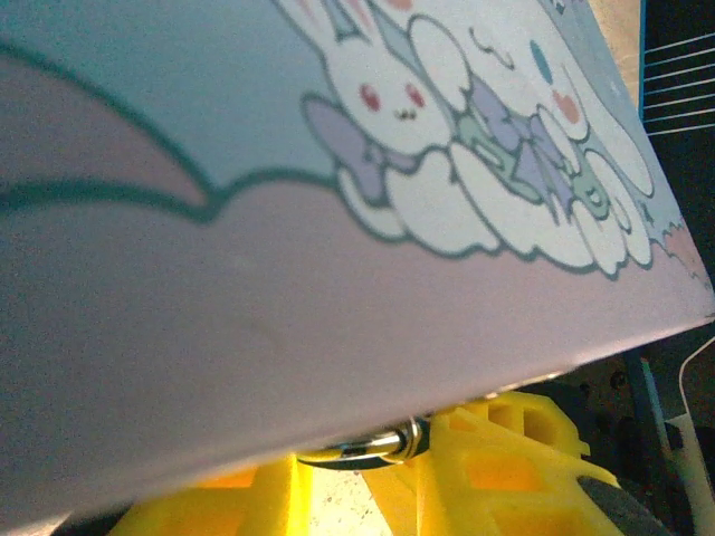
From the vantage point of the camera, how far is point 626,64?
49.0 cm

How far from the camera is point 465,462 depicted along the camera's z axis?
0.069m

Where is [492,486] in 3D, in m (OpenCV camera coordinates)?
(0.022, 0.036, 0.071)

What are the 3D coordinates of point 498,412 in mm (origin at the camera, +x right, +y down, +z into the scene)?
(44, 45, 136)

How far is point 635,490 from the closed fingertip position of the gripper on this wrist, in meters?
0.092

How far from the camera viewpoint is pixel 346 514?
191mm

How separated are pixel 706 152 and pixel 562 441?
60.4 centimetres

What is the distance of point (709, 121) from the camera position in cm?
54.5

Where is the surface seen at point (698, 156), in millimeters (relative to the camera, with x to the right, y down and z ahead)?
(441, -143, 555)

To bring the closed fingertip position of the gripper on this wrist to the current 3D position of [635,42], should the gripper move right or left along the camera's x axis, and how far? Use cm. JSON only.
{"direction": "right", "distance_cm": 33.0}

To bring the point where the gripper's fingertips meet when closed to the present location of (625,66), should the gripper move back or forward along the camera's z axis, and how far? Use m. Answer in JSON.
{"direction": "forward", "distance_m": 0.394}

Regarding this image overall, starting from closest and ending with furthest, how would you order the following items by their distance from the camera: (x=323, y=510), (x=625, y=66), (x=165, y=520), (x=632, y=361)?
(x=165, y=520), (x=632, y=361), (x=323, y=510), (x=625, y=66)

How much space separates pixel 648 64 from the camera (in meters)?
0.585

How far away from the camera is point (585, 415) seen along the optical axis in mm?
136

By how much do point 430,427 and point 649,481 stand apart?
9.7cm

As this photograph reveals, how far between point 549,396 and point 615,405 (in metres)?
0.027

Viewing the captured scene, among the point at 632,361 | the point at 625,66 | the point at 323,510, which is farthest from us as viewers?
the point at 625,66

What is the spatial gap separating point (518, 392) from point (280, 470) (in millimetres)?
98

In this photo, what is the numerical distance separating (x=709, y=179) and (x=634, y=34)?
0.208 m

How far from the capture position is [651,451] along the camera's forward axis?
134 millimetres

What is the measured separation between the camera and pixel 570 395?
13.9cm

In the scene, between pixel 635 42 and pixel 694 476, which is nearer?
pixel 694 476

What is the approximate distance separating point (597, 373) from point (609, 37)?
0.434m

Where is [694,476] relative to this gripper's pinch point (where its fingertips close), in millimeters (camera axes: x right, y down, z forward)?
(105, 32, 43)

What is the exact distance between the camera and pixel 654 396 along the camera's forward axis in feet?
0.469

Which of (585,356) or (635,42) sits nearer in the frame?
(585,356)

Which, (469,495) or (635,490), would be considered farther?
(635,490)
